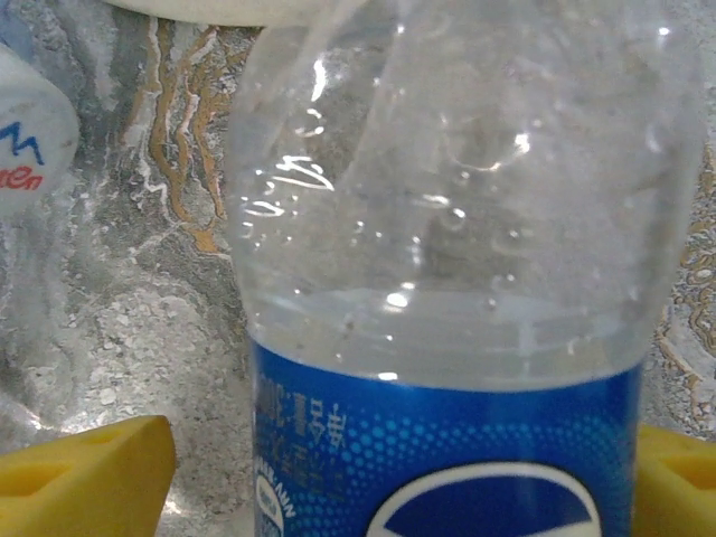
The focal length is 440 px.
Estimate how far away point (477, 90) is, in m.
0.102
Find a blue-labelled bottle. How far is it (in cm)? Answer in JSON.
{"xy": [461, 176], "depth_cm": 10.2}
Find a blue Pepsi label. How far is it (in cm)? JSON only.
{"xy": [361, 458], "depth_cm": 5.6}
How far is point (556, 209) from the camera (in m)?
0.101
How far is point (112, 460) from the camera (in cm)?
7.3
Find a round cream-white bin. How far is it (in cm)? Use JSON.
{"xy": [282, 17], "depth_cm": 9.8}
